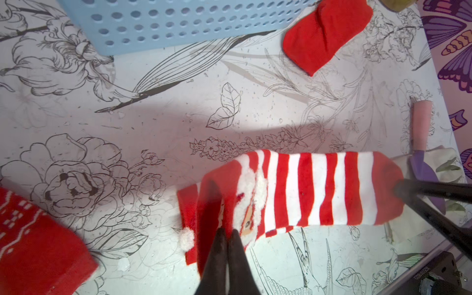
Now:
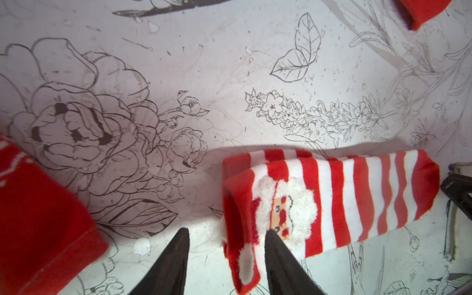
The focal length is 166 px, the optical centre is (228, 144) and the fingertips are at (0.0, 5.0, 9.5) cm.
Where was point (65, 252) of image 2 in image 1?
[68, 273]
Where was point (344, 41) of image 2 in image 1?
[258, 94]
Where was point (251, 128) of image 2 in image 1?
[197, 165]
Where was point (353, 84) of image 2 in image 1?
[272, 120]
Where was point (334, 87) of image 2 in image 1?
[257, 125]
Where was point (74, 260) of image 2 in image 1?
[74, 279]
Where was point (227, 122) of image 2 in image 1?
[178, 164]
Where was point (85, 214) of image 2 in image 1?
[81, 245]
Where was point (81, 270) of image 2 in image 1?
[79, 285]
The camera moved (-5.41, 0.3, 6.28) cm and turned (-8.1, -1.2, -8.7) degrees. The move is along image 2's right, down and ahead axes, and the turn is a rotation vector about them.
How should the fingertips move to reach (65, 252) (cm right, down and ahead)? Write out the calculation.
Match in image 1: (68, 273)
Lens distortion: small, but non-square pixels can throw off triangulation
Depth ≈ 9.8 cm
Right of the camera ≈ -9.6 cm
Down from the camera ≈ 6.0 cm
Offset = (right, down, depth) - fingertips = (-9.6, 6.0, 9.8) - (0.0, 5.0, 9.5) = (-9.6, 1.0, 0.3) cm
Between the fingers? no
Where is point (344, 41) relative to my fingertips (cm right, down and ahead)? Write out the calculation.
Match in image 1: (258, 94)
Lens distortion: small
With the camera's turn undone = (258, 94) rotated by (8.1, 1.2, 8.7) degrees = (273, 73)
Shift in x = 273 - 344 = -71 px
Pixels from centre = 273 - 228 = 45 px
Depth = (focal length * move right - pixels from centre * move ahead) / shift = (166 * (-5.41) - 45 * 6.28) / (-71) = (-898.06 - 282.6) / (-71) = -1180.66 / (-71) = 16.6 cm
Right of the camera ≈ 11.7 cm
Down from the camera ≈ -9.7 cm
Offset = (right, down, depth) - fingertips = (11.7, -9.7, 16.6) - (0.0, 5.0, 9.5) = (11.7, -14.7, 7.1) cm
Between the fingers? no
